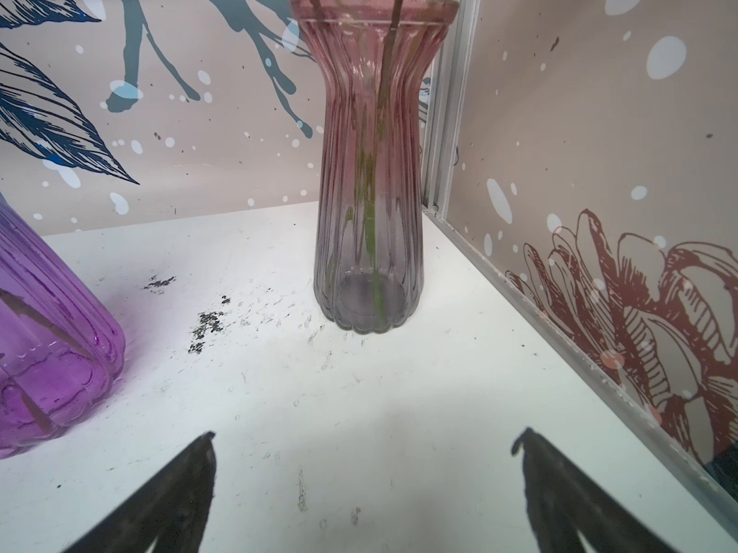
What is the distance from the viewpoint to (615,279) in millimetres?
268

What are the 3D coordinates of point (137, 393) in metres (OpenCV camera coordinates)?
(-0.169, 0.080, 0.228)

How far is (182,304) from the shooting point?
0.300m

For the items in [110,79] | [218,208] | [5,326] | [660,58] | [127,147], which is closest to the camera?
[5,326]

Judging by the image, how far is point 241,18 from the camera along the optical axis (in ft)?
1.165

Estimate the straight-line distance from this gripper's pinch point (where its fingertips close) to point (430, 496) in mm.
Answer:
118

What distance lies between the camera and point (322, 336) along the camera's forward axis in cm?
27.3

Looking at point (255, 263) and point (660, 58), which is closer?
point (660, 58)

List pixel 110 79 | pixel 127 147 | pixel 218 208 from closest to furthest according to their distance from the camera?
pixel 110 79
pixel 127 147
pixel 218 208

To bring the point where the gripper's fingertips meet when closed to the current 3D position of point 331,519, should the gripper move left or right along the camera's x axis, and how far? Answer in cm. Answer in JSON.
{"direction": "left", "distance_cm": 2.0}

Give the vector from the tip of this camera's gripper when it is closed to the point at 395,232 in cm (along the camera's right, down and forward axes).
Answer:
(2.1, -8.0, 13.3)

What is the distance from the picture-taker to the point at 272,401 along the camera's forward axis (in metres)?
0.226

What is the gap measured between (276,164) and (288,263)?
17.6 cm

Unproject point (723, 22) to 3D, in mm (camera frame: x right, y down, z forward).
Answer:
(205, -138, 177)

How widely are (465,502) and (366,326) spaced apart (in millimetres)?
135

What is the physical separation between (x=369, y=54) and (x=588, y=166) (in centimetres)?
22.3

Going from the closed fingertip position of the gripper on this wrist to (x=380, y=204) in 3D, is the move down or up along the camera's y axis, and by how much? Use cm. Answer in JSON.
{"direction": "up", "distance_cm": 9.6}

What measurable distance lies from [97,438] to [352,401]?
0.546 ft

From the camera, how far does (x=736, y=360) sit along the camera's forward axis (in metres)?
0.203

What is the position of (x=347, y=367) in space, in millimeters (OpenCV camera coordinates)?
(-17, 68, 248)

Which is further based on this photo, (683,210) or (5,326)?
(683,210)

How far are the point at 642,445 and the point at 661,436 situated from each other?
0.081 metres

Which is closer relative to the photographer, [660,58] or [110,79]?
[660,58]

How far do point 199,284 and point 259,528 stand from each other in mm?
227

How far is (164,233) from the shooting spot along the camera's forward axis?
1.306 feet

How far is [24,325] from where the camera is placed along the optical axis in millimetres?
169

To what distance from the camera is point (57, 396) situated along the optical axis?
7.41 inches
